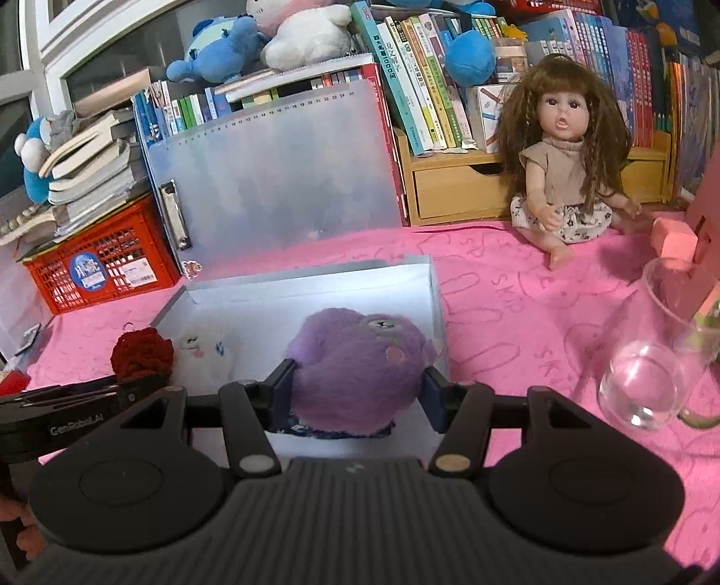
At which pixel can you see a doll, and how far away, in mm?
[567,167], 329 mm

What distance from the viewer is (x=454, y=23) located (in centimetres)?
36.5

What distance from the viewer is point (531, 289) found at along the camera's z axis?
30.3 cm

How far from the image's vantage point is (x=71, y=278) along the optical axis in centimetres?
46.5

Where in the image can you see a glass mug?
(653,360)

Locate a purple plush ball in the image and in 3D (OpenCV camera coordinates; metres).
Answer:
[360,369], at (0.002, 0.031, 0.120)

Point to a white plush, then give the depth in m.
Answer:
(203, 356), 0.256 m

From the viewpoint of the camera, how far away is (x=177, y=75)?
0.365 meters

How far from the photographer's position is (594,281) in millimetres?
287

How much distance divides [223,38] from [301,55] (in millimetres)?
127

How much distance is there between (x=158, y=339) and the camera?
9.40 inches

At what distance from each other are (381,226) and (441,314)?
0.218 metres

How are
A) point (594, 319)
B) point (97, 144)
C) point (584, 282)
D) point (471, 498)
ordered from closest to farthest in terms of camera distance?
point (471, 498), point (594, 319), point (584, 282), point (97, 144)

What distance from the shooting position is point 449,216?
0.450 meters

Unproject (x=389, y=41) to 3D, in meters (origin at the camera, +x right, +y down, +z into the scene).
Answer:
(0.048, -0.341, 0.376)

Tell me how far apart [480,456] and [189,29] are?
2.747 ft

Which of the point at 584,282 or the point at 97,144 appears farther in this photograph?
the point at 97,144

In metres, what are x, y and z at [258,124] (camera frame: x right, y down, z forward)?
(-0.125, -0.208, 0.383)

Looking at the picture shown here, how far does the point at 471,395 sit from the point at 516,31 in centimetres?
53.3

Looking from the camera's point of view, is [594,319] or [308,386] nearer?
[308,386]

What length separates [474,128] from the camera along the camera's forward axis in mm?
431
